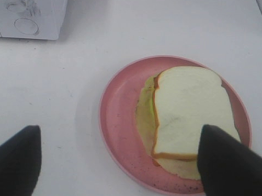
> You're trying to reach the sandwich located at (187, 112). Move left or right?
Right
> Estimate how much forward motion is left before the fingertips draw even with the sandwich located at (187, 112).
0.220 metres
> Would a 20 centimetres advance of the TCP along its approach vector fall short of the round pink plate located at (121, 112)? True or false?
True
